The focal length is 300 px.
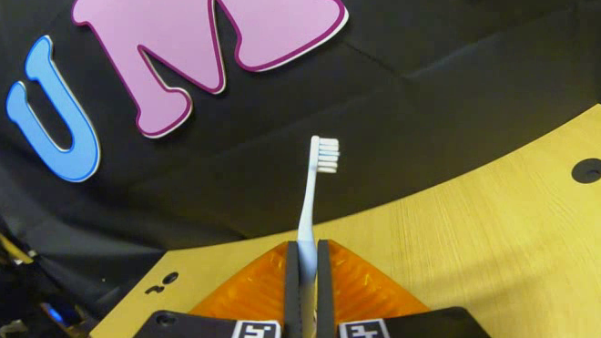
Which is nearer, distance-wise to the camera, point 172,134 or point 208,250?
point 172,134

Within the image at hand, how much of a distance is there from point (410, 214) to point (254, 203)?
0.27m

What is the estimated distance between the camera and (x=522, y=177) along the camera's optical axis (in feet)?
1.10

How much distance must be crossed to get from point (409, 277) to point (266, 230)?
0.33 meters

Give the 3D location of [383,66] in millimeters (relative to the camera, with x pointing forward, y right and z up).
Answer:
(317, 101, 135)

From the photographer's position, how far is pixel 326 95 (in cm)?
35.2

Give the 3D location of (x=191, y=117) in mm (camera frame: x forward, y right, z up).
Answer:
(395, -158, 80)

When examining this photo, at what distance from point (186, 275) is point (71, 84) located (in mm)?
524

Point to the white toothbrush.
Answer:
(310, 198)

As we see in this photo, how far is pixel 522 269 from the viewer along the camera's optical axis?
233 millimetres

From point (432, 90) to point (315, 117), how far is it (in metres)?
0.16

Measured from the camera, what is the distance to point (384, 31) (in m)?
0.29

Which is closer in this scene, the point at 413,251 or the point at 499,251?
the point at 499,251

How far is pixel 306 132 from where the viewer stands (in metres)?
0.39

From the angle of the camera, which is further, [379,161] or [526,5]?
[379,161]

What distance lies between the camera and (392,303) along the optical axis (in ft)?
0.29

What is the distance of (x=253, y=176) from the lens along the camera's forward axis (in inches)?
18.40

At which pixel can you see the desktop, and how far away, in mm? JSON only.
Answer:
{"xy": [504, 252], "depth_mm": 269}

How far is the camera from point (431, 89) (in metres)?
0.33
